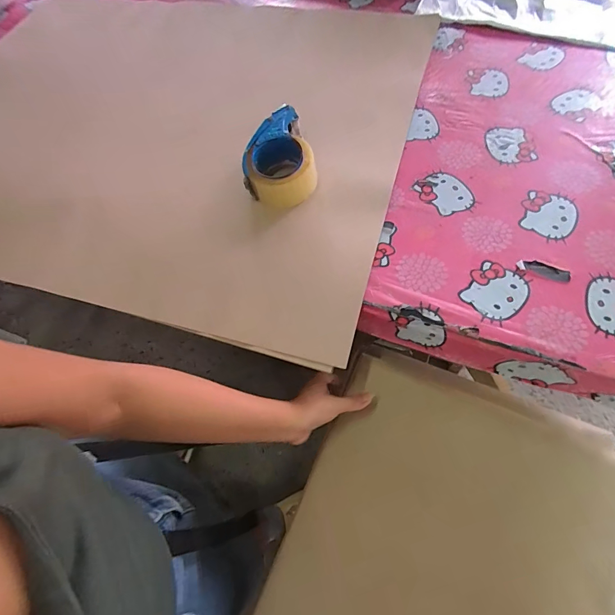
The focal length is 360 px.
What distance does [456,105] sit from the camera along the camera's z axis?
603mm

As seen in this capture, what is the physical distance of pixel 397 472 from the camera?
666 mm

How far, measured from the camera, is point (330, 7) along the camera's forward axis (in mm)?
821

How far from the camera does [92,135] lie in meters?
1.018

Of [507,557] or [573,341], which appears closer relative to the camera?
[573,341]

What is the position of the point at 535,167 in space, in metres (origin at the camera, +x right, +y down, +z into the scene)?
(0.354, -0.219, 0.524)

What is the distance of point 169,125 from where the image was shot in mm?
987

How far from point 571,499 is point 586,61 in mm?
738

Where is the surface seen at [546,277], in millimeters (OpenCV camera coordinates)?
(314, -41, 453)

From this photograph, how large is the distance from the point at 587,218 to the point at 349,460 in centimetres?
55.8

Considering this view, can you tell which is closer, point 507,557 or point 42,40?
point 507,557

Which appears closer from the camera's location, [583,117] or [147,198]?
[583,117]

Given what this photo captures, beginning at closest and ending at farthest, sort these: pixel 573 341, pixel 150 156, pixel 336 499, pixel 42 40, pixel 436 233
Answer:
1. pixel 573 341
2. pixel 436 233
3. pixel 336 499
4. pixel 42 40
5. pixel 150 156

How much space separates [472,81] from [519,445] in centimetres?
64.8

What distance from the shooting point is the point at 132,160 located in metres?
1.102

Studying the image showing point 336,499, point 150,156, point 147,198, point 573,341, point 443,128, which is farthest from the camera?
point 147,198

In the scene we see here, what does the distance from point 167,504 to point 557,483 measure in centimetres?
54.2

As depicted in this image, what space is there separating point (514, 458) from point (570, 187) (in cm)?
43.8

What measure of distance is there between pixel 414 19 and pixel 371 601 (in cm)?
106.8

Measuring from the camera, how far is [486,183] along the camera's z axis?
52.9 centimetres

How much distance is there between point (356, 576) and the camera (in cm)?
59.8

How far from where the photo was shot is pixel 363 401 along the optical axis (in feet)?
1.624

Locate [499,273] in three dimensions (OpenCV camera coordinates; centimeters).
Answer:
(25.7, -4.7, 46.3)
